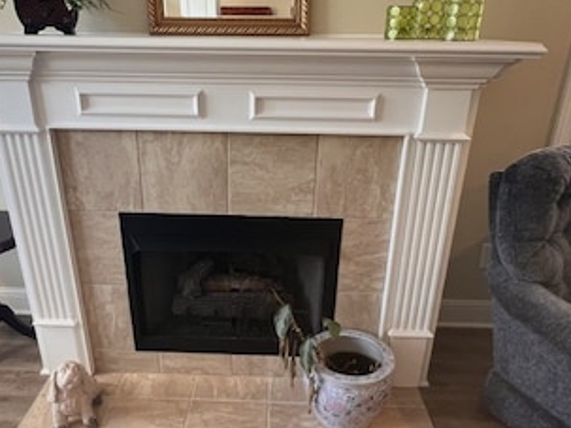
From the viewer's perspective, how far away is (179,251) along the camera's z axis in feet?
6.48

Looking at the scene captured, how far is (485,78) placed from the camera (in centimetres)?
166

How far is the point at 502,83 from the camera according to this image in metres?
2.14

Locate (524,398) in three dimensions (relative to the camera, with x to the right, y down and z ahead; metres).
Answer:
(0.85, 0.67, 1.79)

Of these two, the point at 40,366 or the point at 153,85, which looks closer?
the point at 153,85

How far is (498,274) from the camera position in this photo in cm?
180

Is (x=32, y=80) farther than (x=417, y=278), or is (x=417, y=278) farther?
(x=417, y=278)

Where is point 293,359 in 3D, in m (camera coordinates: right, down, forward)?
(0.02, 0.59, 1.97)

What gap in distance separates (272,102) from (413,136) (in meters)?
0.50

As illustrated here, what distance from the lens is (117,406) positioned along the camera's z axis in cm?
192

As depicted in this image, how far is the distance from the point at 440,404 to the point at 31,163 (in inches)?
72.1

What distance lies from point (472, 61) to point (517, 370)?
1.06 metres

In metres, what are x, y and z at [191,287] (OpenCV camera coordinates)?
(-0.40, 0.32, 2.08)

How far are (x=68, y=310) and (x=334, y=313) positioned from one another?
1082mm

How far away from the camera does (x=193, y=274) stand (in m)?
2.09

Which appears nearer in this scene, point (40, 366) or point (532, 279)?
point (532, 279)

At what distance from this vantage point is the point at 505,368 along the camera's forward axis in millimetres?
1823

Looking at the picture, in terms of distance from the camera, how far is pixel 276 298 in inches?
82.4

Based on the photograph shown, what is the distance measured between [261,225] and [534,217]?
94 cm

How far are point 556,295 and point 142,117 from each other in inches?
60.9

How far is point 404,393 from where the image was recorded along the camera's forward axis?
2.09 metres
